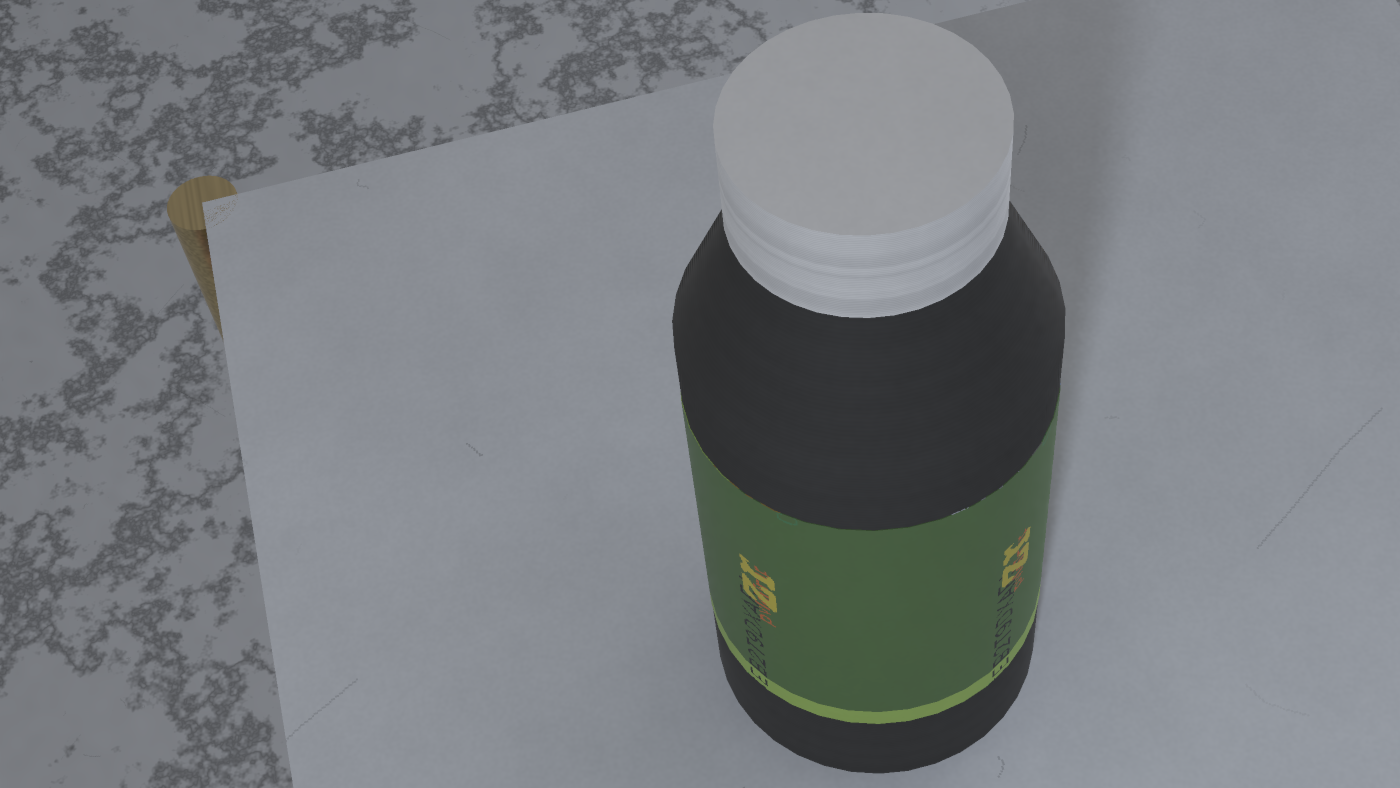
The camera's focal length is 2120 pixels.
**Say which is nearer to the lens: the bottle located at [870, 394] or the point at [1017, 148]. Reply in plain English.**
That would be the bottle located at [870, 394].

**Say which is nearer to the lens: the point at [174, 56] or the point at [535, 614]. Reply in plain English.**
That would be the point at [535, 614].

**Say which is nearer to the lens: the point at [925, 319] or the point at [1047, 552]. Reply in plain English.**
That would be the point at [925, 319].

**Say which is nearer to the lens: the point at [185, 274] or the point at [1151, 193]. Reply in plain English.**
That would be the point at [1151, 193].

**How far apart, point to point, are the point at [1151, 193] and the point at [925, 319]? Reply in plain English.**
134 millimeters

